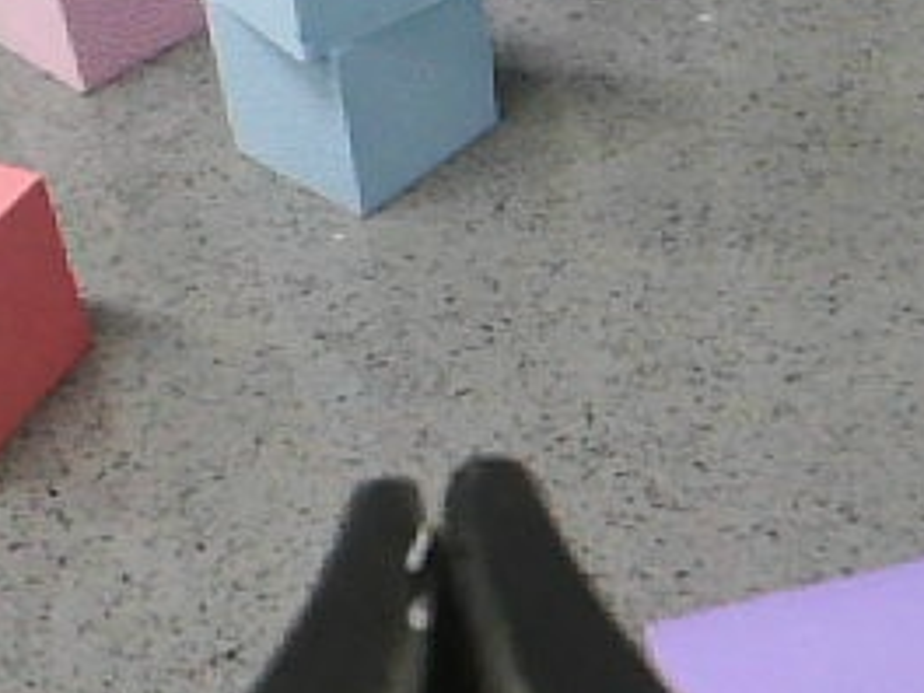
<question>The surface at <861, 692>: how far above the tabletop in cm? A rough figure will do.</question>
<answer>Its height is 6cm.</answer>
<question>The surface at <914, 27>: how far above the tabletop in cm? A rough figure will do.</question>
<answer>Its height is 0cm.</answer>
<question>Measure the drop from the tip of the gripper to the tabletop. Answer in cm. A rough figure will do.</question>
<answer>I'd estimate 22cm.</answer>
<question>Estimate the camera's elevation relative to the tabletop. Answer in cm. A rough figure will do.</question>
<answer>It's 32cm up.</answer>
